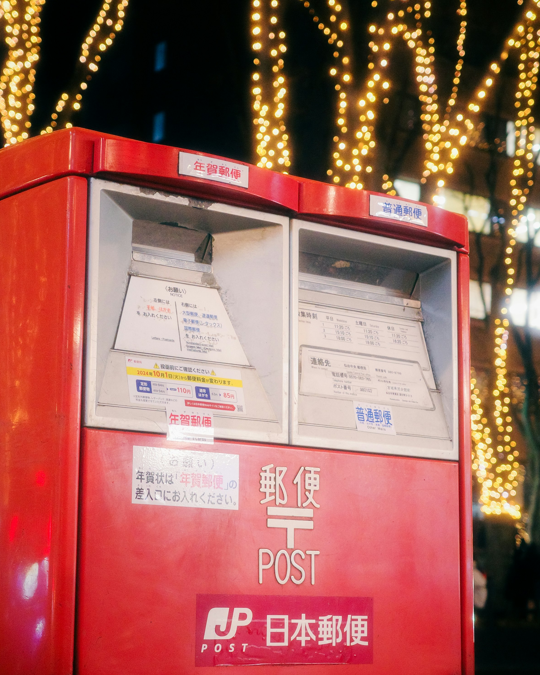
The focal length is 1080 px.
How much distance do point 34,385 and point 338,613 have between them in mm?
926

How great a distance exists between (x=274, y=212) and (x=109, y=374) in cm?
60

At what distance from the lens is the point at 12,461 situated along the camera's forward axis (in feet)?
7.83

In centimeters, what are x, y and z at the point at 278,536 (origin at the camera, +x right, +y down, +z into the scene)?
(2, 46, 256)

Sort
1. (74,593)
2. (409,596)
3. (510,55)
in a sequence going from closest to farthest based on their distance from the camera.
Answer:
(74,593), (409,596), (510,55)

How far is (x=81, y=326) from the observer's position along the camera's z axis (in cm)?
232

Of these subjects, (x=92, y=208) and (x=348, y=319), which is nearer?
(x=92, y=208)

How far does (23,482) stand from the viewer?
7.69 feet

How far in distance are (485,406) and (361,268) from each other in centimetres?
2148

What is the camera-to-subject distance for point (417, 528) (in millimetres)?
2826

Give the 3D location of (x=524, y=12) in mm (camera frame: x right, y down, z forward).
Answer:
(3248, -4139, 13566)

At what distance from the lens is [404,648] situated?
9.10 feet

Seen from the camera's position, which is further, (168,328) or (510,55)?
(510,55)

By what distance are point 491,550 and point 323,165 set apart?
29.2ft

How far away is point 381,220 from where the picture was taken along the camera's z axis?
2861 mm

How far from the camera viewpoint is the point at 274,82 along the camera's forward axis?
1243 cm

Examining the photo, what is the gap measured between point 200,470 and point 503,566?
1908 centimetres

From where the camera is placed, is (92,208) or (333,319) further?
(333,319)

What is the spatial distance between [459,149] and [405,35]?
1579 millimetres

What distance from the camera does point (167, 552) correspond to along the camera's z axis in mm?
2404

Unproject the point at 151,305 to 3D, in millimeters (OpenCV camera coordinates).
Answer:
(-277, -76, 2521)

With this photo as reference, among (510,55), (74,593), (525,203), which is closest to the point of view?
(74,593)

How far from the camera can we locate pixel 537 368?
107 feet
